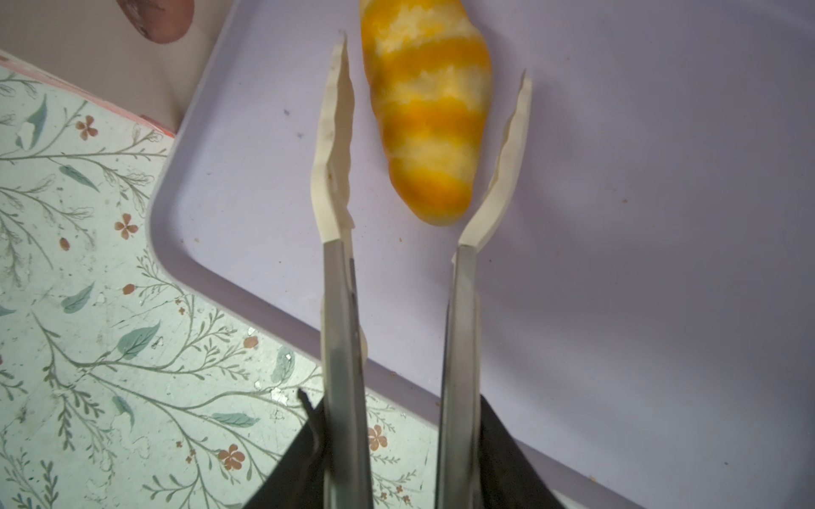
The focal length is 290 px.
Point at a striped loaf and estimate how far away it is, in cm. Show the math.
Location: (428, 71)
Edges: (375, 115), (489, 103)
Apparent span = sqrt((489 - 375)^2 + (115 - 103)^2) = 115 px
Real span ≈ 5.5 cm
Distance from the camera = focal length * real span / apparent span = 290 * 5.5 / 115 = 13.9 cm
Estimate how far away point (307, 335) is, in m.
0.162
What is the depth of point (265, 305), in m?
0.165
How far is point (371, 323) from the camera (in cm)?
16.4
